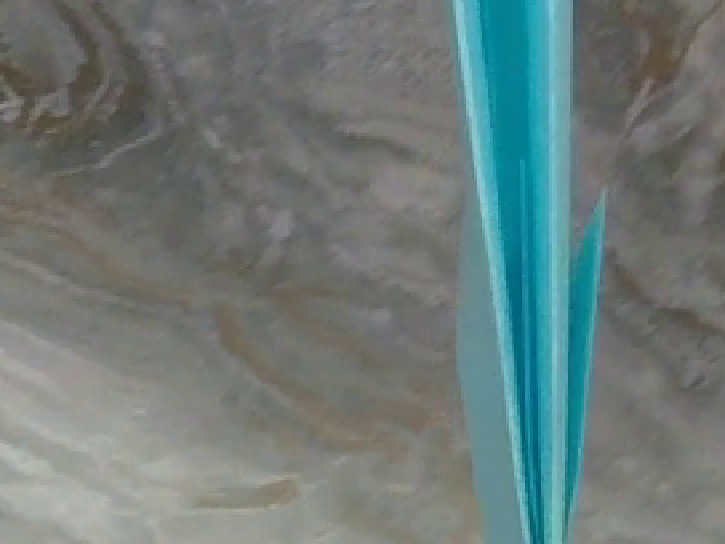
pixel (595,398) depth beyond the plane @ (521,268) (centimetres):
17
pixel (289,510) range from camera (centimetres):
26
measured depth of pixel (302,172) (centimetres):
29
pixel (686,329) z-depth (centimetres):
27
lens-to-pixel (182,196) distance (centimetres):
29
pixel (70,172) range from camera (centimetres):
29
